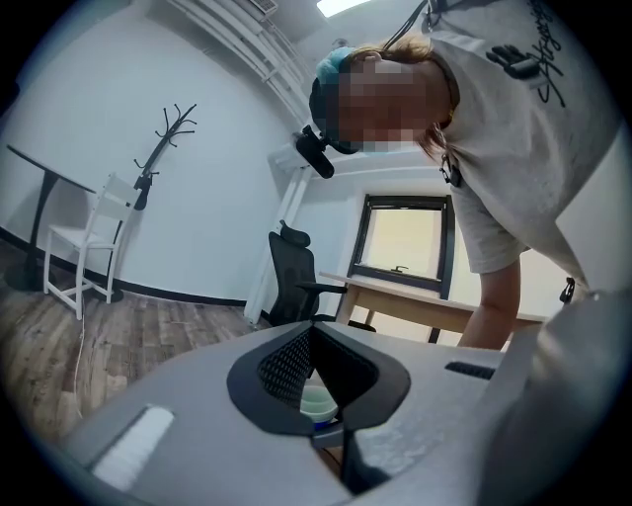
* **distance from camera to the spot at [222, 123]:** 1.21 m
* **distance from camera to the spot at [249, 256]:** 1.80 m
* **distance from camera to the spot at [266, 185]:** 1.85 m
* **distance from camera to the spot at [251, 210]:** 1.74 m
